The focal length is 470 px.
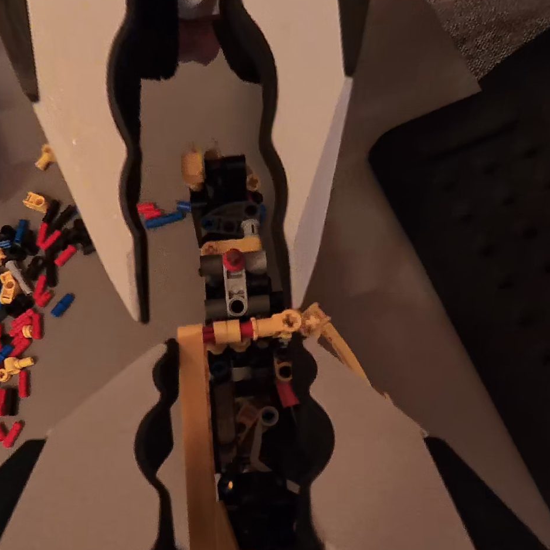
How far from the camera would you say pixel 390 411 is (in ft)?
0.326

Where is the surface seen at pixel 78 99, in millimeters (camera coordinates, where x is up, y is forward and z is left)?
(43, 134, 52)

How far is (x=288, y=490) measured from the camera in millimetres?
151

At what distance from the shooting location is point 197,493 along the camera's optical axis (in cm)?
13.0

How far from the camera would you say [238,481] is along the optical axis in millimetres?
146

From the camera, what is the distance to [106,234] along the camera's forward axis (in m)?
0.140

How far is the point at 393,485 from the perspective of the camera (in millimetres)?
78

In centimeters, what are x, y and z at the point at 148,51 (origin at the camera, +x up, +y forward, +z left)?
(6.3, 16.0, 3.9)

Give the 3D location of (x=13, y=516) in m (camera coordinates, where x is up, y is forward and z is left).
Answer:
(-0.039, 0.066, 0.042)

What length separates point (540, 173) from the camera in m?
0.288

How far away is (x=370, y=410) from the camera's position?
0.325ft

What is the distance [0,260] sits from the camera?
29.0cm
